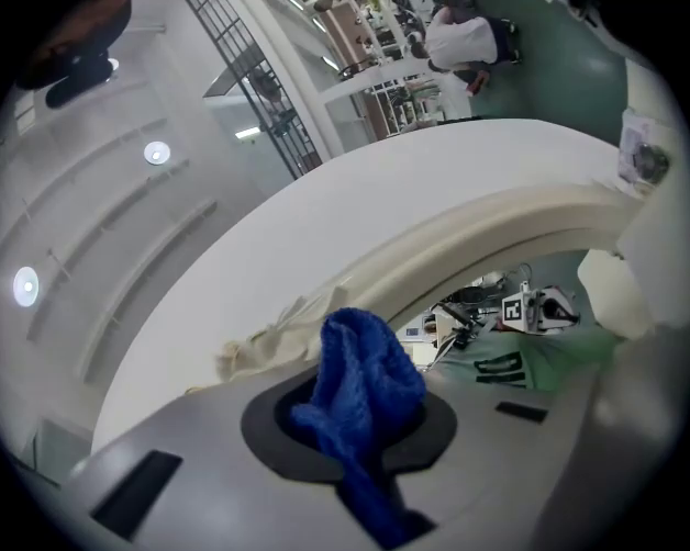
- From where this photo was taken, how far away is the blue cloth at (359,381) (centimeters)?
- ~6.8 cm.
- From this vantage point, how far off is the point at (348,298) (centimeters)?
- ~11.4 cm.
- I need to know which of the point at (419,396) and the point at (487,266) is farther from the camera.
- The point at (487,266).
